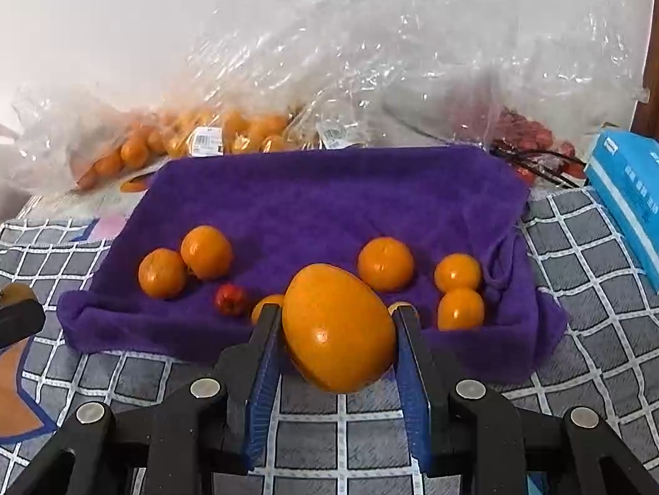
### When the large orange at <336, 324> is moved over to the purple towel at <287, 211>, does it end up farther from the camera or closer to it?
farther

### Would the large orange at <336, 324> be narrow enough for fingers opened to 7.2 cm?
Yes

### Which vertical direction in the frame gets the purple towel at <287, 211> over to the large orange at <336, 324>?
down

